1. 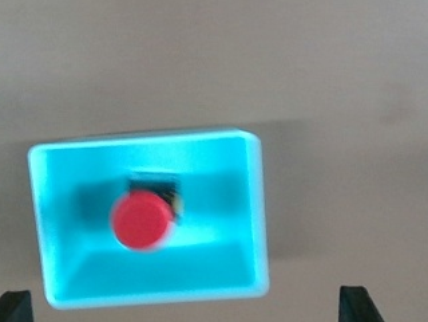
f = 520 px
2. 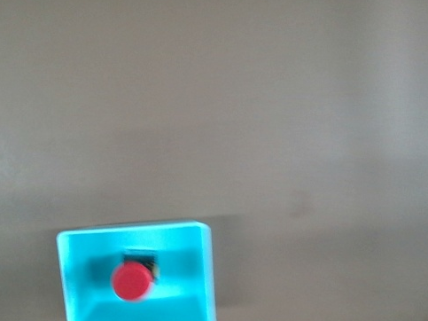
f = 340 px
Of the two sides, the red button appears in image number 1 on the left.
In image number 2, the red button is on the left.
